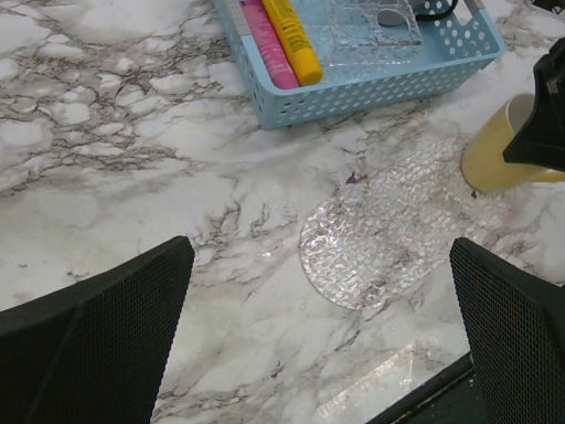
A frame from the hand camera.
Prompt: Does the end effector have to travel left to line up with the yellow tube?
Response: yes

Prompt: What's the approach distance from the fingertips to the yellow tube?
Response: around 0.315 m

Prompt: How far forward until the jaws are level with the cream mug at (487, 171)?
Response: around 0.239 m

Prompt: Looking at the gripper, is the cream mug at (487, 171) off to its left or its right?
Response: right

